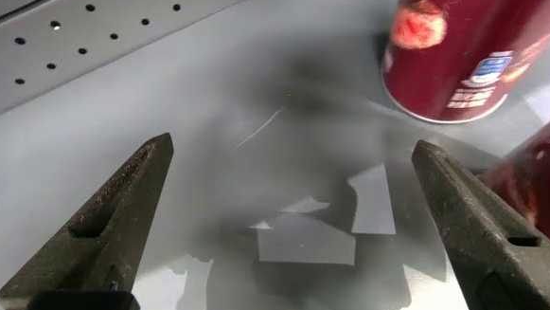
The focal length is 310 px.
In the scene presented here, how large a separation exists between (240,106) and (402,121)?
95mm

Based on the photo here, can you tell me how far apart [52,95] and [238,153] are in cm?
15.9

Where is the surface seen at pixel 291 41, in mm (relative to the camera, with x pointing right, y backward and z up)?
(11, -214, 77)

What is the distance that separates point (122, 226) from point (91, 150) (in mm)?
137

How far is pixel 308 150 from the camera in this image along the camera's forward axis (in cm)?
17.4

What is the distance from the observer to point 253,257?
15.3 centimetres

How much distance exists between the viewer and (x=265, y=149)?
179 millimetres

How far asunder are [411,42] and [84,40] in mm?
208

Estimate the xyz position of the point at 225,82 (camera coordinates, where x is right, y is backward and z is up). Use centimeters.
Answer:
(-3.3, -20.5, 4.8)

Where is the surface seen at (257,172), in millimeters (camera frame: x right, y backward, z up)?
(-10, -173, -10)

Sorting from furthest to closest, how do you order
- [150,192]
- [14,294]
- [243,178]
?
[243,178] > [150,192] > [14,294]

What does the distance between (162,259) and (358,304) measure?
100 millimetres

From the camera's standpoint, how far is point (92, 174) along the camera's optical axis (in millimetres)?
191

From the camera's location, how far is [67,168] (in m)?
0.20

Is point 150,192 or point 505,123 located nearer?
point 150,192

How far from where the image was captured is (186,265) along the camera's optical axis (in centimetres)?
15.6

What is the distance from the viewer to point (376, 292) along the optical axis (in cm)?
13.9

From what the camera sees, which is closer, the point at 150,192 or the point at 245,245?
the point at 150,192

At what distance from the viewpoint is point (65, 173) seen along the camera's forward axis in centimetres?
19.4

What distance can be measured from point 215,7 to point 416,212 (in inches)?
7.84

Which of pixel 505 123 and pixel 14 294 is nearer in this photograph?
pixel 14 294

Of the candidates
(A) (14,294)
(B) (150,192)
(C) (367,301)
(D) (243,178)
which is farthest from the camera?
(D) (243,178)

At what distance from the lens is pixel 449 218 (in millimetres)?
103
